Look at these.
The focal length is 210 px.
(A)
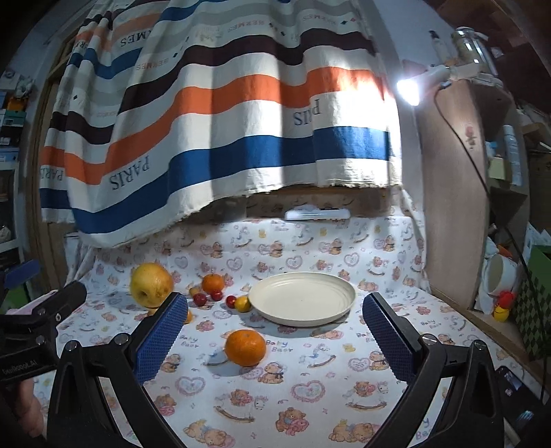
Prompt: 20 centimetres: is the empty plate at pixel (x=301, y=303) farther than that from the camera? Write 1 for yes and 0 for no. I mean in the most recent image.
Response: 1

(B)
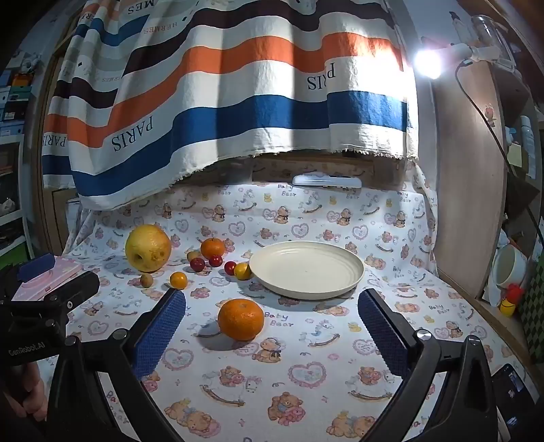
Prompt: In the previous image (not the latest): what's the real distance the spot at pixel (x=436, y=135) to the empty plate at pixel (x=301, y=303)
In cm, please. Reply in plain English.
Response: About 48.7 centimetres apart.

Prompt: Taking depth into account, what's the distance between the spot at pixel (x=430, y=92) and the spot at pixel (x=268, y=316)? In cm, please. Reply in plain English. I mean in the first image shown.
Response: Roughly 49.8 centimetres in a straight line.

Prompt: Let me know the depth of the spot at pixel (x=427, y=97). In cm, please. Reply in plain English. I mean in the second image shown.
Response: 32.9 centimetres.

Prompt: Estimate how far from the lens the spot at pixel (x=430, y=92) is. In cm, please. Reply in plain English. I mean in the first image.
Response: Depth: 25.0 centimetres.

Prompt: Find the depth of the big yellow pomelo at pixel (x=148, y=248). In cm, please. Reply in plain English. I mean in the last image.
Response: It's about 31.5 centimetres away.

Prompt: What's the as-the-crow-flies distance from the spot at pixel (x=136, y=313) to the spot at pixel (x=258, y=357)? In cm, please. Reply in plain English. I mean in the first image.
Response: Roughly 27.4 centimetres in a straight line.

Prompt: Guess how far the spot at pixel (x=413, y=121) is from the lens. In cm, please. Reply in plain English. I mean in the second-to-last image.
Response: It's 41.1 centimetres away.

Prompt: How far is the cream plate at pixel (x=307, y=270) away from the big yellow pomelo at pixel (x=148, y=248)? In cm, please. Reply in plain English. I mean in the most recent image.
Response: Estimated: 28.4 centimetres.

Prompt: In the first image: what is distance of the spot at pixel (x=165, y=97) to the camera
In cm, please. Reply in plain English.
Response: Roughly 36.7 centimetres from the viewpoint.

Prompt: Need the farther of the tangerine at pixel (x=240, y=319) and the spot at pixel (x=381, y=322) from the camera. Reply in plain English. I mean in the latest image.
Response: The tangerine at pixel (x=240, y=319) is deeper.

